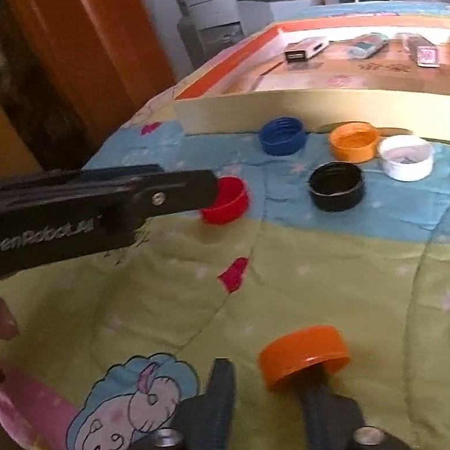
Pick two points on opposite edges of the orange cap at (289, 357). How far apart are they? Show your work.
Physical size ≈ 2.8 cm
Opposite edges: (259, 365), (344, 344)
Apparent size = sqrt((344 - 259)^2 + (365 - 344)^2) = 88 px
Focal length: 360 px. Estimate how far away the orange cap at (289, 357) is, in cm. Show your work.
Distance = focal length * physical size / apparent size = 360 * 2.8 / 88 = 11.5 cm
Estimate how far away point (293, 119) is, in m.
0.223
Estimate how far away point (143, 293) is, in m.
0.177
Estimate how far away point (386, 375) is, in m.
0.120
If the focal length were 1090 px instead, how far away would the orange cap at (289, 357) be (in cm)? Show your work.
Distance = focal length * physical size / apparent size = 1090 * 2.8 / 88 = 34.7 cm
